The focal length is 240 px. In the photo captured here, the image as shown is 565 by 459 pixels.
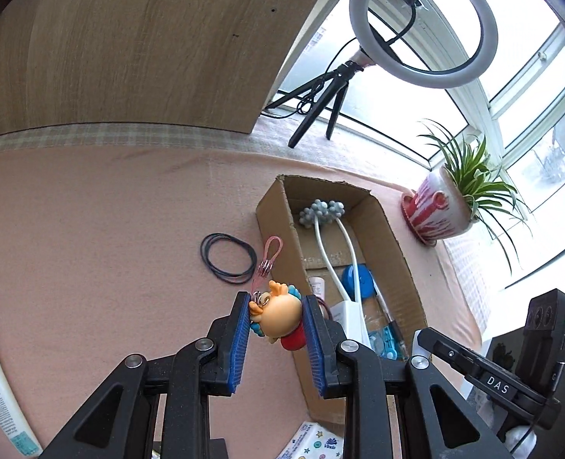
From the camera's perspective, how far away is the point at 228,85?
11.35 inches

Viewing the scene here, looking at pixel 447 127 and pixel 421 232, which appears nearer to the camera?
pixel 421 232

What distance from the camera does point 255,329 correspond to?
0.110 m

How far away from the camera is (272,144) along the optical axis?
386mm

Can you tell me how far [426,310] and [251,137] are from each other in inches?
17.53

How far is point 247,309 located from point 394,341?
24.9cm

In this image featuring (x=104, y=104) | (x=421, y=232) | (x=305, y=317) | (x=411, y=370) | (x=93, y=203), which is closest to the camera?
(x=411, y=370)

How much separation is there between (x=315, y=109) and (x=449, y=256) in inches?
20.86

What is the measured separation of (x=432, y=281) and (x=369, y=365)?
478 mm

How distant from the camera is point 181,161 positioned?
0.270 metres

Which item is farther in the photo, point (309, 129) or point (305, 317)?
point (309, 129)

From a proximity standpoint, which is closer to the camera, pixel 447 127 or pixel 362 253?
pixel 362 253

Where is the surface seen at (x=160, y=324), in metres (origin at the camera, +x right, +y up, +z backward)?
(-0.105, -0.081, -0.173)

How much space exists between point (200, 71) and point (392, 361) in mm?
354

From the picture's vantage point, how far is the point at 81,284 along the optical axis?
148mm

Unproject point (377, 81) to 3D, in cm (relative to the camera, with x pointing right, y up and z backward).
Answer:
(25.5, 39.6, -50.6)

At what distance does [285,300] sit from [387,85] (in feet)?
2.185

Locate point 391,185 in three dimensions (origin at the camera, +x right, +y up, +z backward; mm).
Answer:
(274, 112, -545)

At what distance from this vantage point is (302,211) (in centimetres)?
31.3

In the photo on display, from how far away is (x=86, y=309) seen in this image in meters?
0.142

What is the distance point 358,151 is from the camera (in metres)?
0.558

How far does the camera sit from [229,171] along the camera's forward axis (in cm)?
30.1

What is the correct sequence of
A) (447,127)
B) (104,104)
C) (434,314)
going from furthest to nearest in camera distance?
(447,127)
(434,314)
(104,104)
